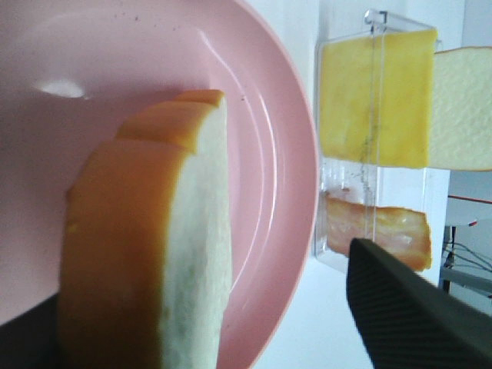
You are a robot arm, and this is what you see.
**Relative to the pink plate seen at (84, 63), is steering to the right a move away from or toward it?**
Away from

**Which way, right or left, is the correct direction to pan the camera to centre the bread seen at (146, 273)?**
Left

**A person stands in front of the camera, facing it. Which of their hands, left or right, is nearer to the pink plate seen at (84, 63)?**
Right

